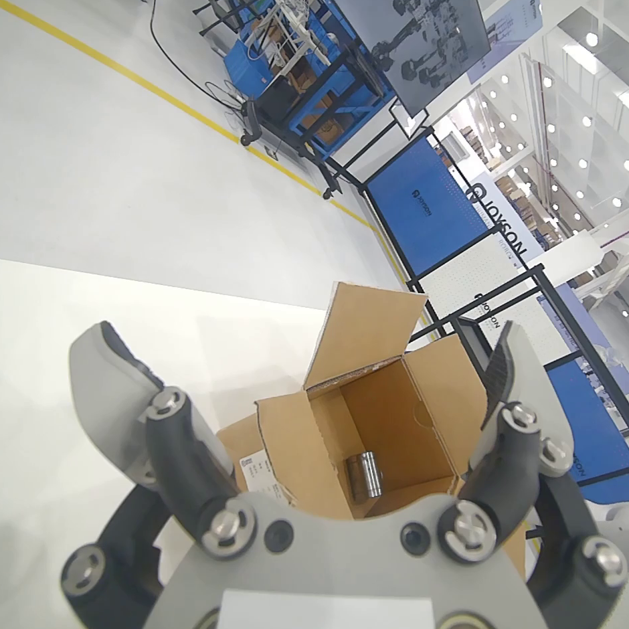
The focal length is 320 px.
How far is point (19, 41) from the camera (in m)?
1.22
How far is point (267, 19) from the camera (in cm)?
258.8
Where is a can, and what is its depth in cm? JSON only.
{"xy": [363, 477], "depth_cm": 53.8}
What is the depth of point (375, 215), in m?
3.96
